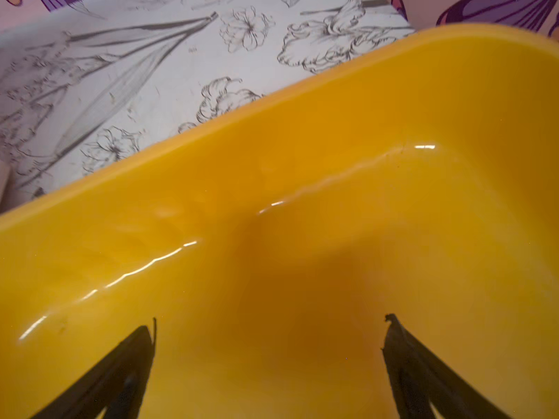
[INFO] pixel of the yellow tray: <300, 181>
